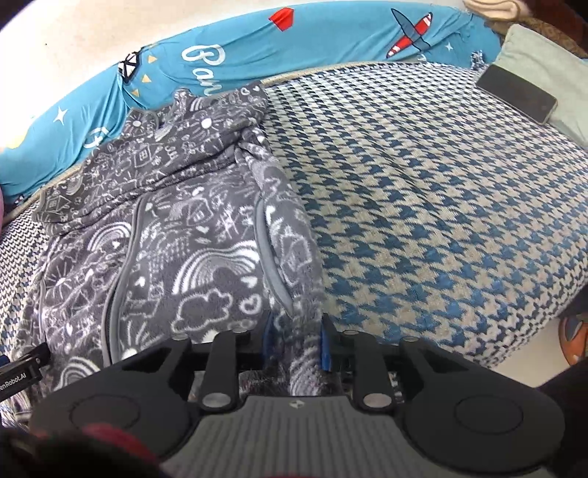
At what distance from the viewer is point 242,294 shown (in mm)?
183

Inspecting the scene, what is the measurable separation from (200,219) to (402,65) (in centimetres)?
56.3

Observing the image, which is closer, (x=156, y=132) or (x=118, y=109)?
(x=156, y=132)

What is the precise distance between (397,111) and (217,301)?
1.151ft

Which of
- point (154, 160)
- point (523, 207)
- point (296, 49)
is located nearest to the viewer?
point (523, 207)

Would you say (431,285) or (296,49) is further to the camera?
(296,49)

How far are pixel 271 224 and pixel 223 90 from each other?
43.2 cm

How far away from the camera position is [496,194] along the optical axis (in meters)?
0.22

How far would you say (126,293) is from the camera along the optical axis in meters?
0.20

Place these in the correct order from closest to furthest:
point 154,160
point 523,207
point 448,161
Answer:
1. point 523,207
2. point 448,161
3. point 154,160

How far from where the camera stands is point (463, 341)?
168 millimetres

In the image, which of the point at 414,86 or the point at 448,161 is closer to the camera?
the point at 448,161

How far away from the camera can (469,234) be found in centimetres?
19.8

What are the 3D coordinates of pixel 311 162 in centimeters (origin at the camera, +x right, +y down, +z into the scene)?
(1.7, -10.2, 29.1)

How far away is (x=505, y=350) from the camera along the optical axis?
0.19m

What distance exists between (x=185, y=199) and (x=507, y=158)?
39.1 centimetres

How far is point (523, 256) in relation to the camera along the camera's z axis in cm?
17.9

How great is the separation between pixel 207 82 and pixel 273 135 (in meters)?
0.27

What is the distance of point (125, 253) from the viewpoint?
9.51 inches

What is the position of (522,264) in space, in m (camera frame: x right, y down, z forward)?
(0.195, 0.008, 0.177)

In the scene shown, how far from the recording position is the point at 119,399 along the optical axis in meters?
0.05

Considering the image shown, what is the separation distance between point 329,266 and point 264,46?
50.1 centimetres

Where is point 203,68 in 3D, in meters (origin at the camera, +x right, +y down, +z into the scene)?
(-0.187, -0.378, 0.437)
